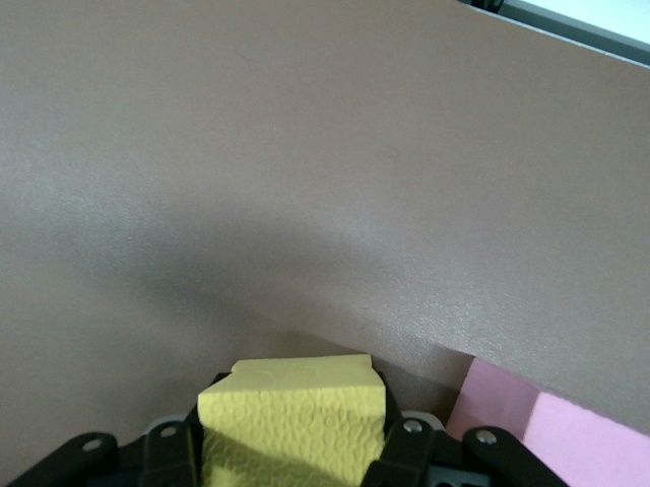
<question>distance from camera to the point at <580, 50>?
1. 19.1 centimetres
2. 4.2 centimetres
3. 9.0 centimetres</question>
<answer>1.</answer>
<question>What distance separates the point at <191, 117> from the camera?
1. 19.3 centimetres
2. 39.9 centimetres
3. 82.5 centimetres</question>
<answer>1.</answer>
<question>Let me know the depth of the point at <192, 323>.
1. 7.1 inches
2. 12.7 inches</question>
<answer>1.</answer>
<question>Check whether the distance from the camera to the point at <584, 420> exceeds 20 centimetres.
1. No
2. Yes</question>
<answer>1.</answer>
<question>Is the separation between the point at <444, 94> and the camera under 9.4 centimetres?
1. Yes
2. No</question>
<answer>2.</answer>
